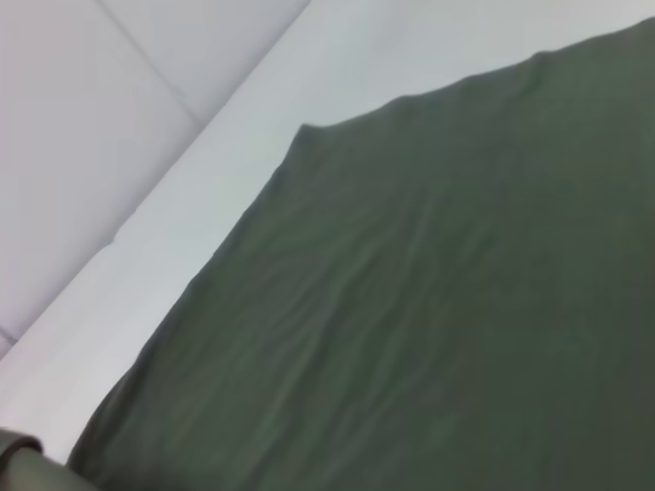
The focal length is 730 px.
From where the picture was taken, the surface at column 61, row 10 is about 941 millimetres away.
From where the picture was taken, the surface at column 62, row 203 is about 945 millimetres away.
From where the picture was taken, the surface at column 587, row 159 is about 447 millimetres away.
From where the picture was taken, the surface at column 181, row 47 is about 1064 millimetres away.
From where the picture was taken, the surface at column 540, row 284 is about 390 millimetres away.
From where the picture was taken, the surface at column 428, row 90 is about 676 millimetres away.
